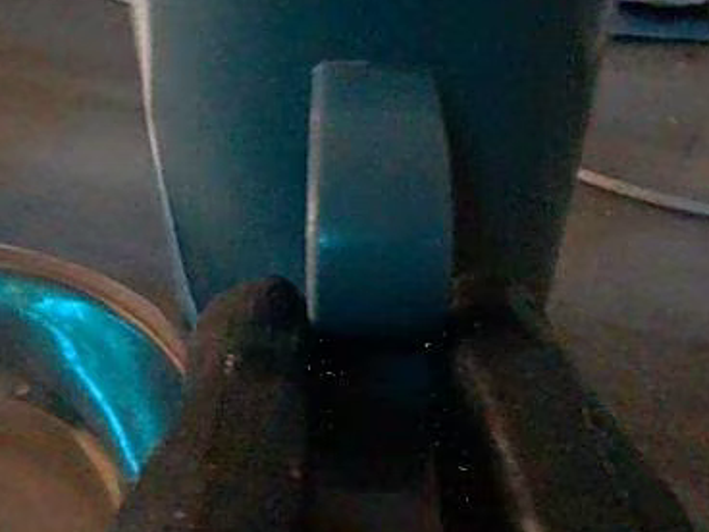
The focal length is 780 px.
the spot at pixel column 199, row 369 z-depth (centimetres) = 7.6
the spot at pixel column 368, row 4 distance from viewpoint (centimetres) = 9.5
depth at the spot at pixel column 525, row 338 (centimetres) = 8.1
foreground pick, the spot at pixel column 241, row 371 vs the spot at pixel column 224, row 43 = spot at pixel column 241, row 371
distance from camera to the spot at pixel column 459, row 386 (centimetres) = 7.7
the spot at pixel column 222, row 332 to the spot at pixel column 224, row 43 straight line (centimetres) = 4.3
distance the spot at pixel column 459, row 386 to the spot at pixel column 241, row 371 (centimetres) = 2.1
depth of the spot at pixel column 222, row 332 (centimetres) = 8.2
